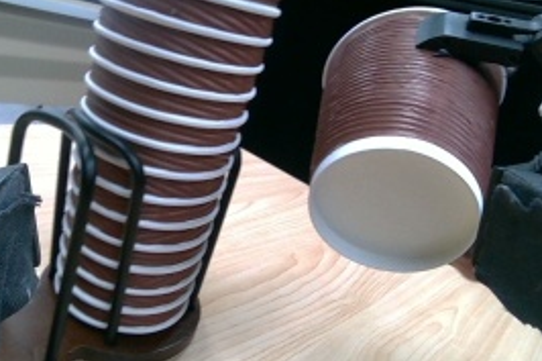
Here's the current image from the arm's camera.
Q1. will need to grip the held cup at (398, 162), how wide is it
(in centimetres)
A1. I'd say 6.6 centimetres.

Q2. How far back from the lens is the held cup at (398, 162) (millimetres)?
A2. Estimated at 152 millimetres.

